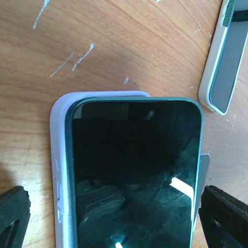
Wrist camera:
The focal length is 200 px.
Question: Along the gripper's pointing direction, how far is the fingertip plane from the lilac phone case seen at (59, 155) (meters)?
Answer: 0.010 m.

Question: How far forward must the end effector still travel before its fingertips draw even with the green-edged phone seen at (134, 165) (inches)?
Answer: 0.5 in.

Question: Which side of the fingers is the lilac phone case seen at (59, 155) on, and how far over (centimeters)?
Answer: Left by 2.7 cm.

